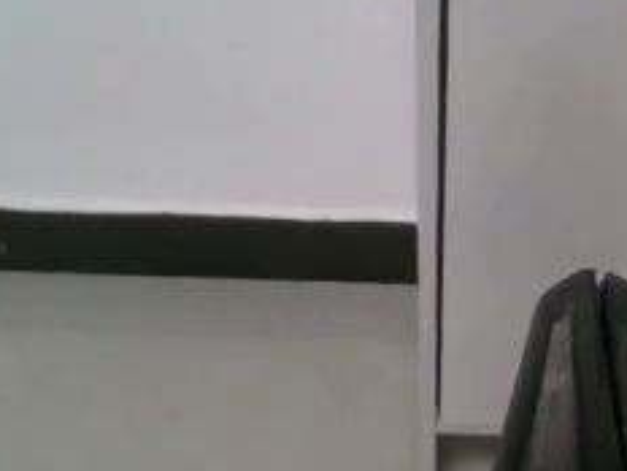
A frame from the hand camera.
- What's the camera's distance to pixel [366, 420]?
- 0.724 metres.
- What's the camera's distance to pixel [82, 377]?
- 0.786 metres.
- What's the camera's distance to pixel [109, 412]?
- 0.760 metres.
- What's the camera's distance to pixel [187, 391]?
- 0.766 metres.
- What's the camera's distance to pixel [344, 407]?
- 0.737 metres.
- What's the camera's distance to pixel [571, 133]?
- 0.396 metres.
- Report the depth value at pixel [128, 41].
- 0.721 metres.
